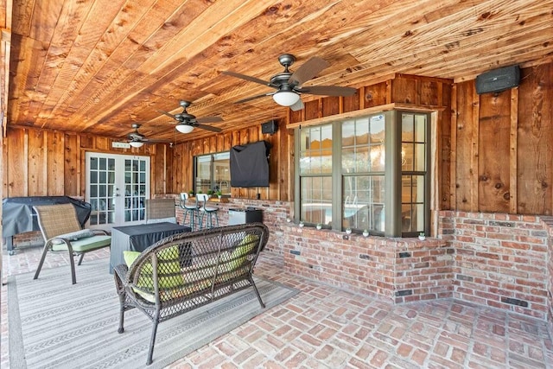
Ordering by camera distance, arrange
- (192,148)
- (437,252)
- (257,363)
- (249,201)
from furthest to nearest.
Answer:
(192,148) → (249,201) → (437,252) → (257,363)

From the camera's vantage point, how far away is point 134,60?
8.89 feet

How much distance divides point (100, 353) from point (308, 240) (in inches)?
101

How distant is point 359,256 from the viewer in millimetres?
3299

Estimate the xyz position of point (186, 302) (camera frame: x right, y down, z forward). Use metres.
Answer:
(-0.82, 1.06, 2.39)

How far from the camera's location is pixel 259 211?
5.37 metres

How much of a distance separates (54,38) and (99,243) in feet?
8.71

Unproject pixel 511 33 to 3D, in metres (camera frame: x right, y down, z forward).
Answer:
(1.98, -1.27, 2.23)

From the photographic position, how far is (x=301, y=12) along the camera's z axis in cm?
196

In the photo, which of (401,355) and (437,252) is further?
(437,252)

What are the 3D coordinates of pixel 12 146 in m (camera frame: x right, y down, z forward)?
(-5.68, -0.82, 5.71)

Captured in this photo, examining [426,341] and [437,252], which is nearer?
[426,341]

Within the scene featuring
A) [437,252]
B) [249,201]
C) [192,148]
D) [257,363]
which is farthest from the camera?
[192,148]

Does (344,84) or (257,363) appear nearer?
(257,363)

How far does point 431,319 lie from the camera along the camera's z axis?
8.93 feet

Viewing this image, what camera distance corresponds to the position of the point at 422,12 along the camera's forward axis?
1.96 meters

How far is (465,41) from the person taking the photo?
93.5 inches

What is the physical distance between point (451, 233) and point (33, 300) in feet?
16.1

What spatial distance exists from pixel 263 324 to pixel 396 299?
157 cm

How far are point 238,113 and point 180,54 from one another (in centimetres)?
221

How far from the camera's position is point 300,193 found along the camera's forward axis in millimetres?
4113

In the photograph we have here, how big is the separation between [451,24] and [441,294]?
2.86m

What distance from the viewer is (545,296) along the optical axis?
2709mm
